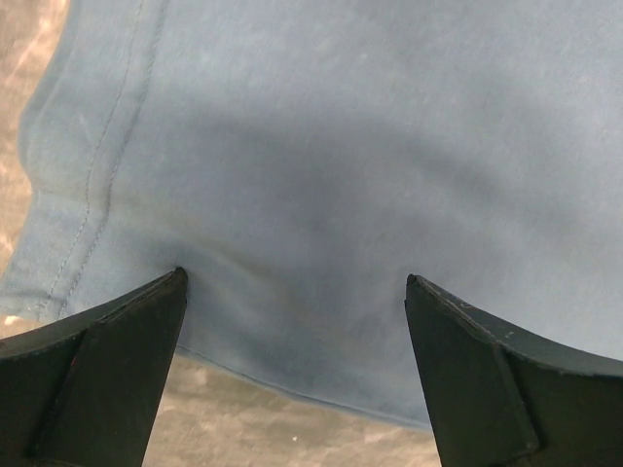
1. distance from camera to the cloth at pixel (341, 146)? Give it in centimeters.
Somewhere near 14.3 centimeters.
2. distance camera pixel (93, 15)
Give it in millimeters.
The camera is 117 millimeters from pixel (93, 15).
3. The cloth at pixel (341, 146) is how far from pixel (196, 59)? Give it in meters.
Roughly 0.058 meters.
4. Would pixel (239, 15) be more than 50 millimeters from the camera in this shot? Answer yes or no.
Yes.
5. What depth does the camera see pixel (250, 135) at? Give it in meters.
Maybe 0.137 meters.
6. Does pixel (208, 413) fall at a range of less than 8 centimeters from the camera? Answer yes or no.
No.
